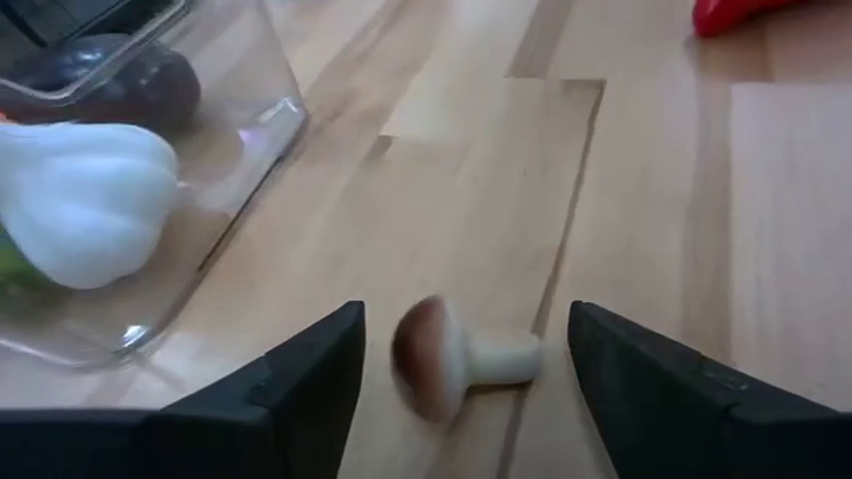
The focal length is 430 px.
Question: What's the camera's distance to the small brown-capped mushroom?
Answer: 9.3 centimeters

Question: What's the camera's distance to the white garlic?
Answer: 14.3 centimeters

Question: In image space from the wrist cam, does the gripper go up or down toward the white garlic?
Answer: up

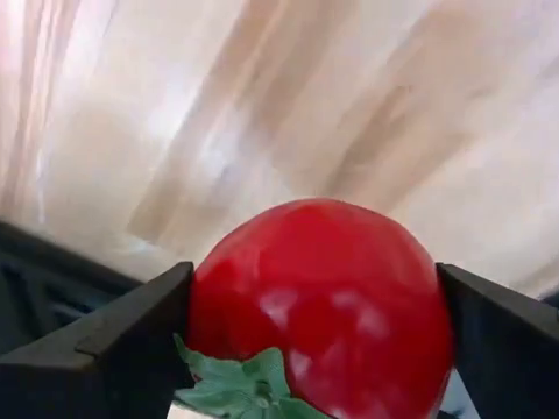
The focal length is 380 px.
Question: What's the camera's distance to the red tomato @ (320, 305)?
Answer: 7.7 centimeters

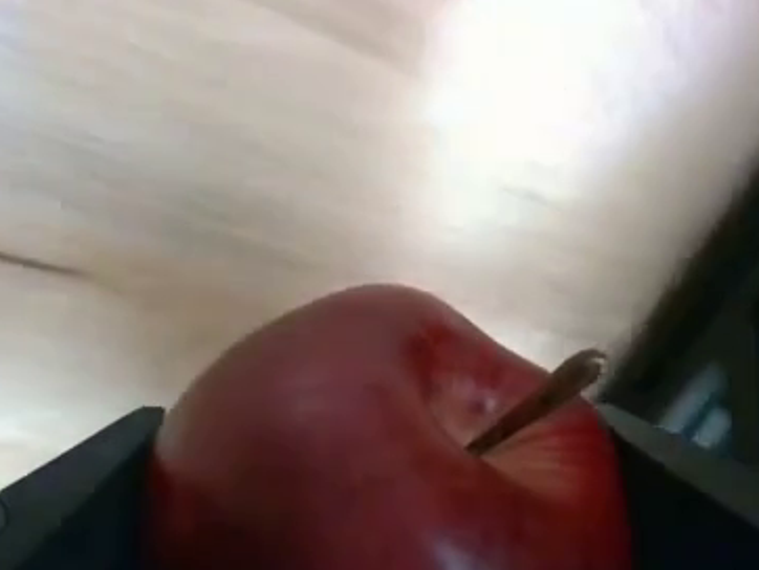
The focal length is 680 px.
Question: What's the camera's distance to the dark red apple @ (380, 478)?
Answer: 7.3 centimeters

